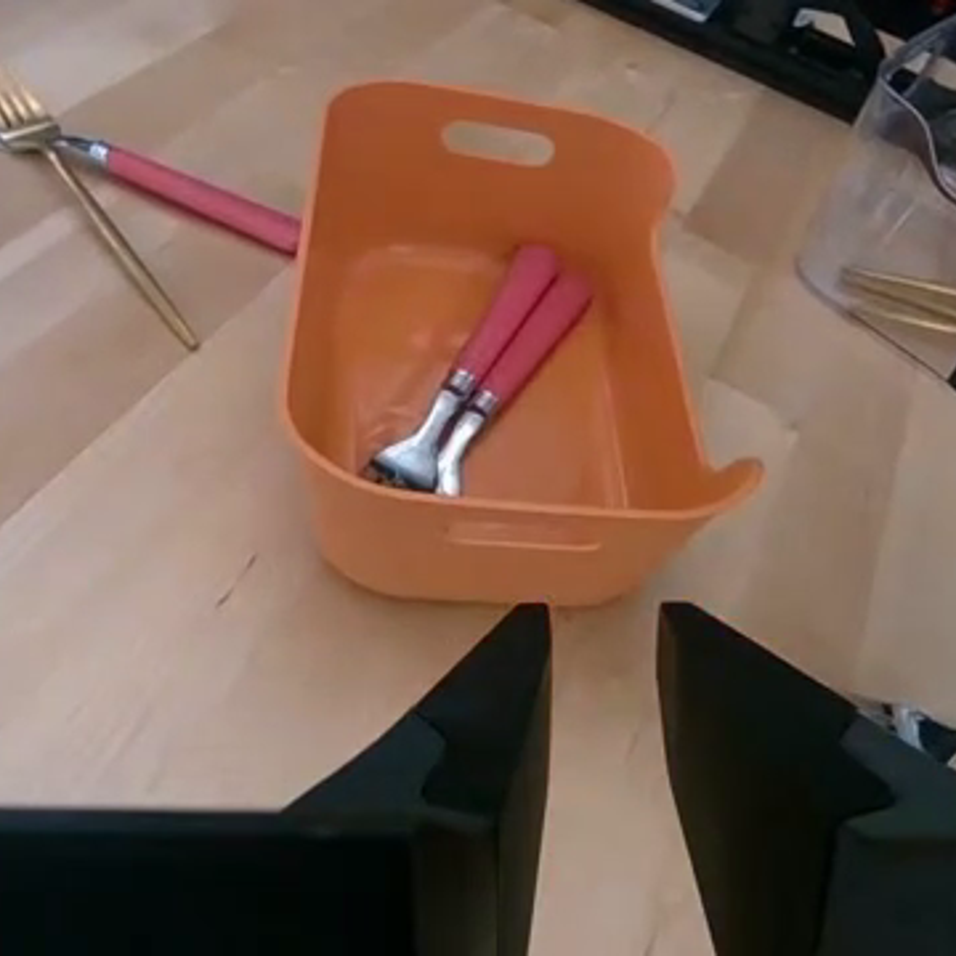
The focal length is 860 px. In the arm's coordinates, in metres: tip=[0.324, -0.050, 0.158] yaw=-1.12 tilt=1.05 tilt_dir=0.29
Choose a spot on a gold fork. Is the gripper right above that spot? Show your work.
Gold fork: pixel (123, 250)
Going straight down, the gripper lands at: (403, 925)
Gap right in the image ≈ -0.140 m
Gap up in the image ≈ 0.249 m
Image right, in the arm's axes = (cos(yaw), sin(yaw)) = (cos(-1.12), sin(-1.12)) = (0.436, -0.900)
Image up, in the arm's axes = (-sin(yaw), cos(yaw)) = (0.900, 0.436)
Move = gap right × image right + gap up × image up = -0.140 × (0.436, -0.900) + 0.249 × (0.900, 0.436) = (0.163, 0.235) m
New position = tip + move = (0.324, -0.050) + (0.163, 0.235) = (0.487, 0.185) m
Length of the move = √(0.163² + 0.235²) = 0.286 m
Lined up (within 0.02 m)? 0.286 ≥ 0.02, so no
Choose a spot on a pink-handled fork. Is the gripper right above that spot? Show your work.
Pink-handled fork: pixel (208, 197)
Going straight down, the gripper lands at: (403, 925)
Gap right in the image ≈ -0.112 m
Gap up in the image ≈ 0.284 m
Image right, in the arm's axes = (cos(yaw), sin(yaw)) = (cos(-1.12), sin(-1.12)) = (0.436, -0.900)
Image up, in the arm's axes = (-sin(yaw), cos(yaw)) = (0.900, 0.436)
Move = gap right × image right + gap up × image up = -0.112 × (0.436, -0.900) + 0.284 × (0.900, 0.436) = (0.207, 0.225) m
New position = tip + move = (0.324, -0.050) + (0.207, 0.225) = (0.531, 0.175) m
Length of the move = √(0.207² + 0.225²) = 0.306 m
Lined up (within 0.02 m)? 0.306 ≥ 0.02, so no
